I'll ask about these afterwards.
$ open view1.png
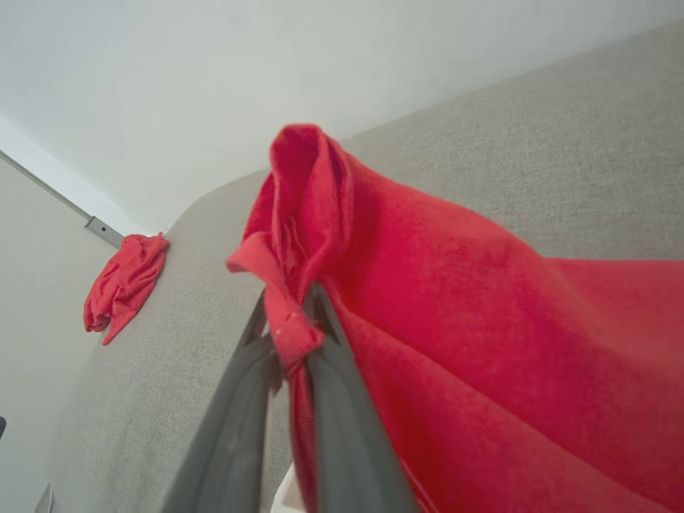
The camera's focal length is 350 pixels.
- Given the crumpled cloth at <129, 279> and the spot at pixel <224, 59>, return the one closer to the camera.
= crumpled cloth at <129, 279>
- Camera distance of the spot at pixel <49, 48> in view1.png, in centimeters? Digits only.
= 63.8
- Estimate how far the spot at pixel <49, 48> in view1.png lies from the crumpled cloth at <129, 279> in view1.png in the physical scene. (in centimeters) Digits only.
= 55.6
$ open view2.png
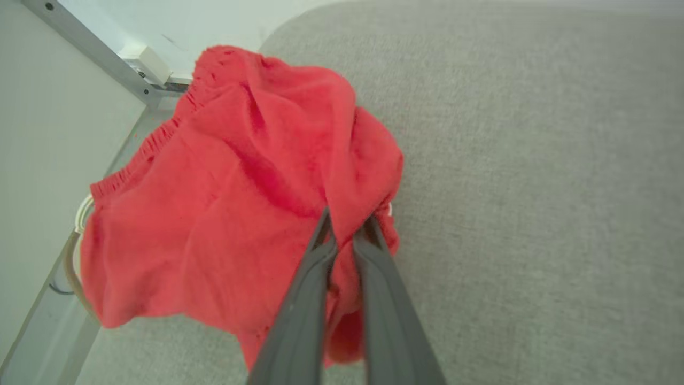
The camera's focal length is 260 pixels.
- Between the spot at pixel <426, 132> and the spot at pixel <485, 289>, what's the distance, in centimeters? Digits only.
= 9.2
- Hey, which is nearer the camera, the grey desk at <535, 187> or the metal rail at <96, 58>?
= grey desk
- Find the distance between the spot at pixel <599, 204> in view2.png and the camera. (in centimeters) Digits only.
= 12.2
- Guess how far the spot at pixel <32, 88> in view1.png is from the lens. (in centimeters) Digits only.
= 73.6
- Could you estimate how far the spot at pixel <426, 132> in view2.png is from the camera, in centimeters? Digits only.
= 15.6
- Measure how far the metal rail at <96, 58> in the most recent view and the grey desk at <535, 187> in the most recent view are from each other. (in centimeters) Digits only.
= 79.5
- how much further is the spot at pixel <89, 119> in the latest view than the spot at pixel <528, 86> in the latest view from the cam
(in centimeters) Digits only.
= 39.0
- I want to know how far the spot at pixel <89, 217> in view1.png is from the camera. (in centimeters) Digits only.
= 98.4
